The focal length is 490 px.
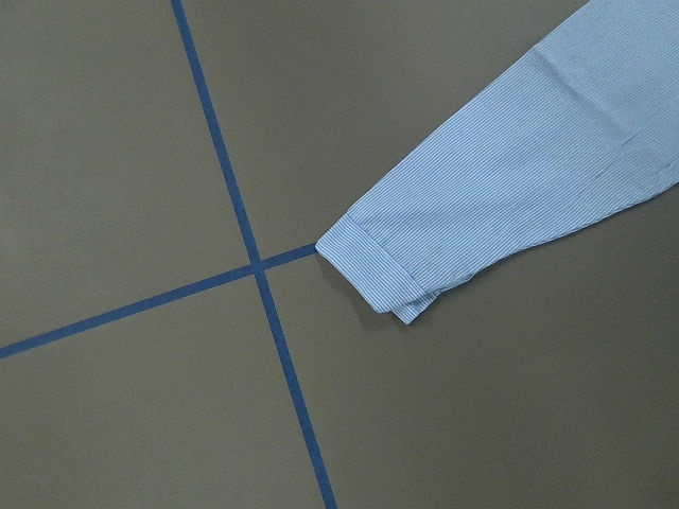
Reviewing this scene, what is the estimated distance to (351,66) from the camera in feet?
1.580

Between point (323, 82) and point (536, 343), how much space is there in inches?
12.41

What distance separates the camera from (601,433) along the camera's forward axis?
1.398 ft

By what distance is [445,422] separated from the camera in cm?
43.4

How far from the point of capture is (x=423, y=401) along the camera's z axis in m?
0.437

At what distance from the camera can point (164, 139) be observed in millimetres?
482

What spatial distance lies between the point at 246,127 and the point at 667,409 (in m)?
0.458

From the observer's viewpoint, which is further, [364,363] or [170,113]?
[170,113]

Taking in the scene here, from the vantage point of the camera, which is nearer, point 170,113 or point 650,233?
point 650,233

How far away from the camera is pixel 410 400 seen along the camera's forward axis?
0.438m

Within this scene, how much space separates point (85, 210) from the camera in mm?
477

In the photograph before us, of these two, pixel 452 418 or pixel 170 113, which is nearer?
pixel 452 418

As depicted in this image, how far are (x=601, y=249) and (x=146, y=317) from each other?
42.1 cm

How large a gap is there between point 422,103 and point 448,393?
0.272m

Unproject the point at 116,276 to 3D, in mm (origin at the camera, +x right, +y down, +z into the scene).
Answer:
(-212, 18, 467)

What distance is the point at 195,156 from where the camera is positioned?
1.569 feet

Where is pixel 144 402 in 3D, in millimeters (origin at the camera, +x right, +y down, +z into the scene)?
(-178, 132, 450)

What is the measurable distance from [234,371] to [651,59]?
48.7 cm

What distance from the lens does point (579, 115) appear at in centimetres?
46.2

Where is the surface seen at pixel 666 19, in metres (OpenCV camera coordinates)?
(0.313, -0.228, 0.468)

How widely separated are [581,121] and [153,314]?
43.9 centimetres
